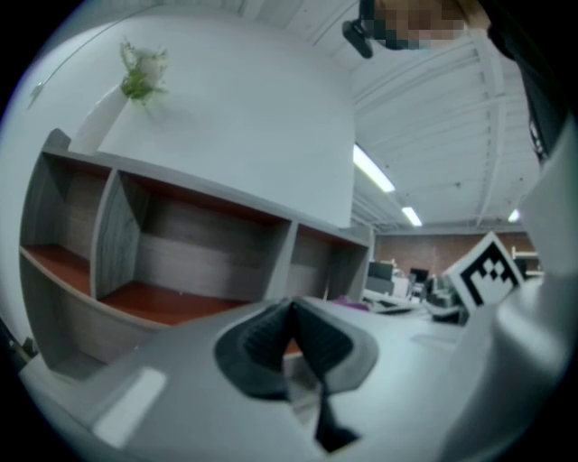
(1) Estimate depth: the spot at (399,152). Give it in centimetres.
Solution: It's about 148.6 centimetres away.
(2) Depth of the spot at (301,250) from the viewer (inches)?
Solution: The camera is 15.7 inches from the spot at (301,250).
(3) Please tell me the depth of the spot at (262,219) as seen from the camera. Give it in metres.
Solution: Around 0.275 metres.
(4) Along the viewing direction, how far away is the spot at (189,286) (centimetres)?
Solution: I'd say 25.7 centimetres.
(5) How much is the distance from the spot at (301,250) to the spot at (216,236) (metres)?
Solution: Around 0.234 metres, point to point.
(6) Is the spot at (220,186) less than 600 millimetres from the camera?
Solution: Yes.
